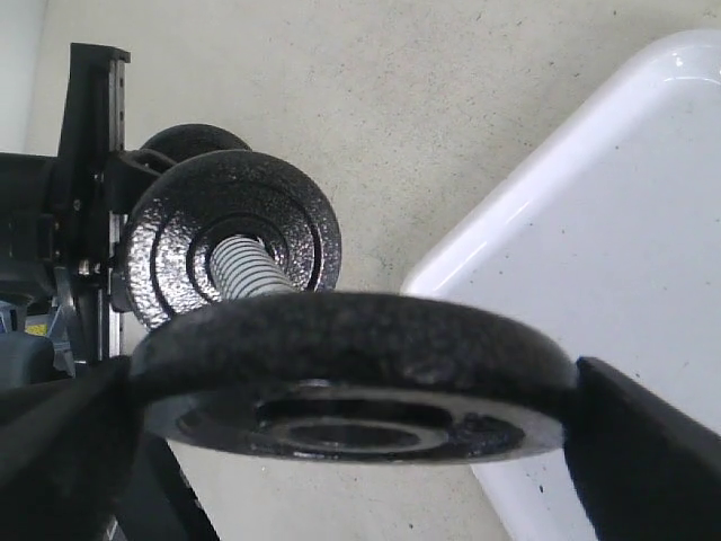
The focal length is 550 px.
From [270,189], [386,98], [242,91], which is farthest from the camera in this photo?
[242,91]

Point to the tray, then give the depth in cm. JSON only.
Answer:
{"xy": [614, 225], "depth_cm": 22.5}

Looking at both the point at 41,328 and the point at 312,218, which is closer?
the point at 312,218

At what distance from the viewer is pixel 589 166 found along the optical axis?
0.759 ft

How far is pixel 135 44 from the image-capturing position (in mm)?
543

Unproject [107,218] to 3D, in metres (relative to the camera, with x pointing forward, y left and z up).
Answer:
(0.229, 0.103, 0.012)

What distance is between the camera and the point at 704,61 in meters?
0.20

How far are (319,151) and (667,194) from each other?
0.20 metres

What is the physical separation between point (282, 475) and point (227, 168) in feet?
0.87

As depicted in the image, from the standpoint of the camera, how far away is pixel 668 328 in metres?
0.21

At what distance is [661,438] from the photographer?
7.8 cm

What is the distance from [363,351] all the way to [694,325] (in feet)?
0.60

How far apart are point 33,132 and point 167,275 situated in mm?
709

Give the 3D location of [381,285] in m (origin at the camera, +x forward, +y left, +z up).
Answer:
(0.317, -0.013, -0.022)

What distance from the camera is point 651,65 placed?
0.21 metres

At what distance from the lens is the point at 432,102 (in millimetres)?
291

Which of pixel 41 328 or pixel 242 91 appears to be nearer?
pixel 242 91

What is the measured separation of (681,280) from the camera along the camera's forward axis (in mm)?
208
